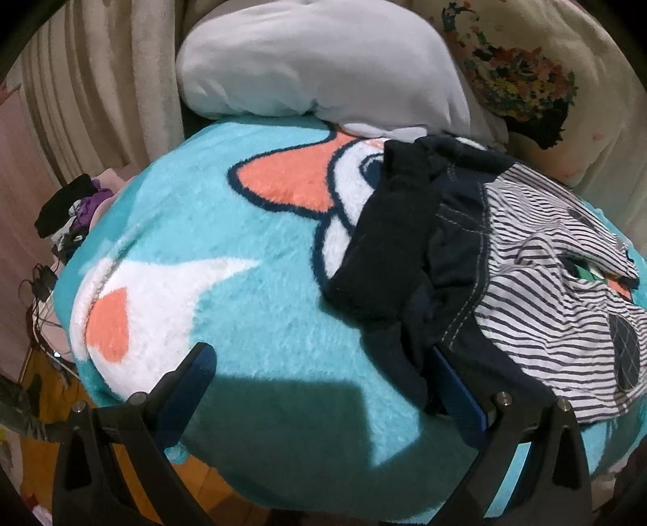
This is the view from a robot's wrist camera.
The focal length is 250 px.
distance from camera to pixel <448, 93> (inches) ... 8
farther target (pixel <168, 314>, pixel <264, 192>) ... pixel <264, 192>
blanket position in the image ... <227, 251>
